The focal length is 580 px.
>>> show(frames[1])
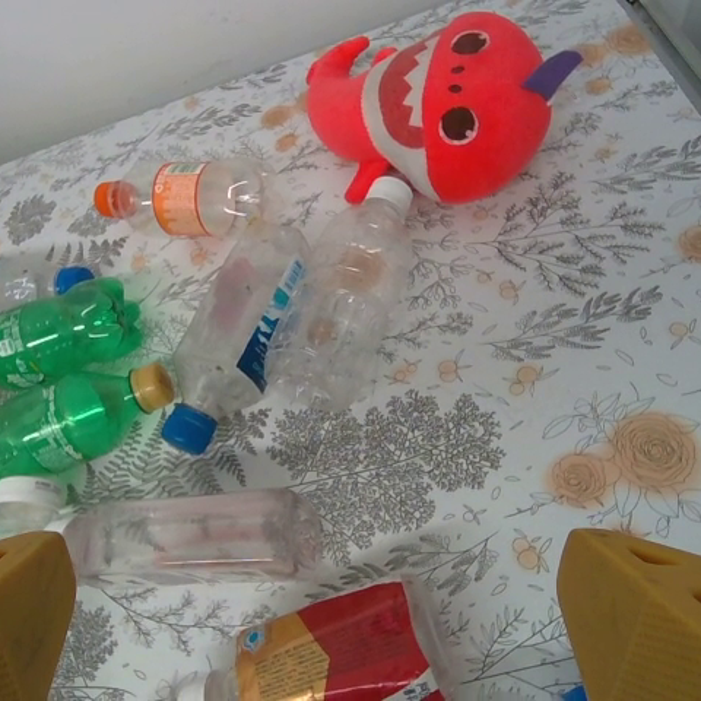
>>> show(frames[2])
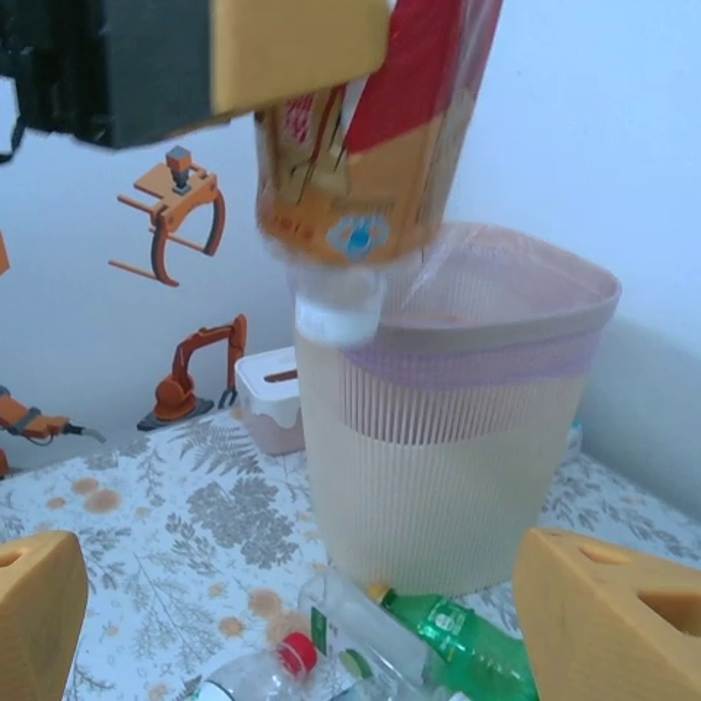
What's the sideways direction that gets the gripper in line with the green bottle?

right

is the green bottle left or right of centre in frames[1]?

left

